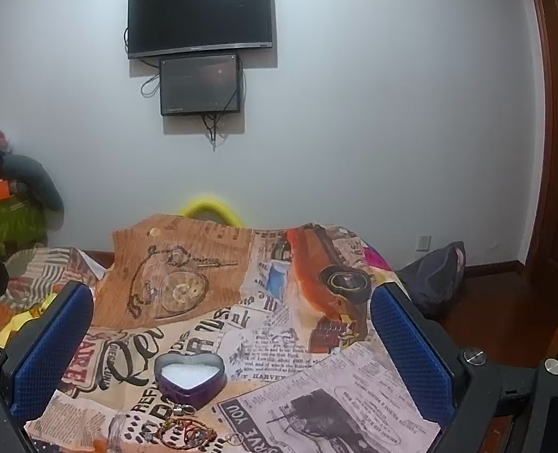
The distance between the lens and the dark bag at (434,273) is 1.515 m.
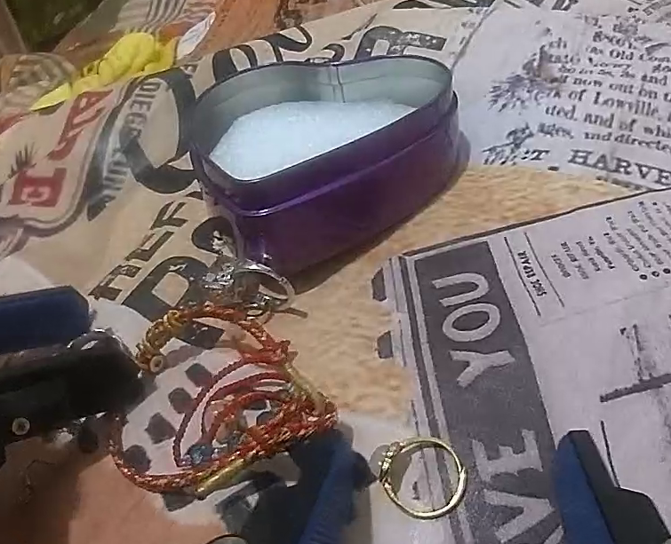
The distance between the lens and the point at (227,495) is 0.118 m.
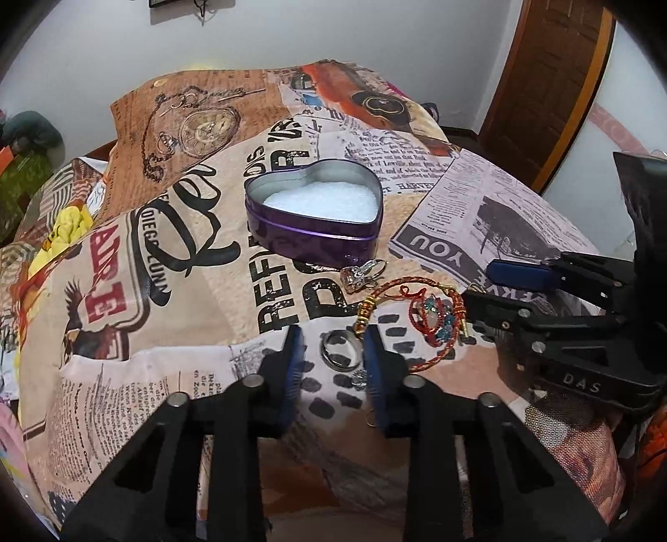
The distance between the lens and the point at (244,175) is 0.219 m.
